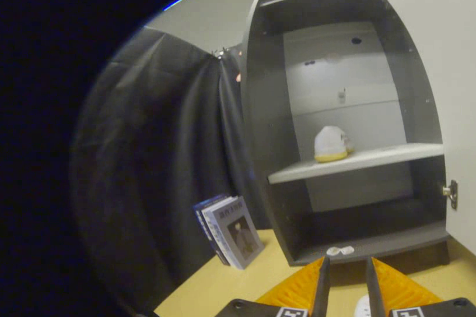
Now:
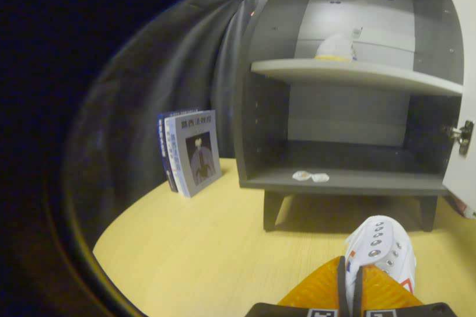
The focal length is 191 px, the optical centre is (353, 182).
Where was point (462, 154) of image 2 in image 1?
[454, 209]
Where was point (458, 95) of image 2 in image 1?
[441, 155]
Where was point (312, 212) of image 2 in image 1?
[351, 270]
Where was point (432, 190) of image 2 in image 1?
[439, 239]
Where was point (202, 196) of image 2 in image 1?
[253, 267]
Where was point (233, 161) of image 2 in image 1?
[271, 233]
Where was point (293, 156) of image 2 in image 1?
[322, 232]
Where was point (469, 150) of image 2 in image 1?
[458, 206]
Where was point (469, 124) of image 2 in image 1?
[454, 183]
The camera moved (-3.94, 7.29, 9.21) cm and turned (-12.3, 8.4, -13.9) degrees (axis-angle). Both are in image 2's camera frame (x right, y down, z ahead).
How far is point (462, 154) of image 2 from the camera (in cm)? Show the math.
Same point in image 1: (454, 209)
Lens distortion: too large to triangulate
Estimated depth ≈ 26.3 cm
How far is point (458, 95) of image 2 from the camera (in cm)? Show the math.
Same point in image 1: (441, 155)
Lens distortion: too large to triangulate
Estimated depth ≈ 26.9 cm
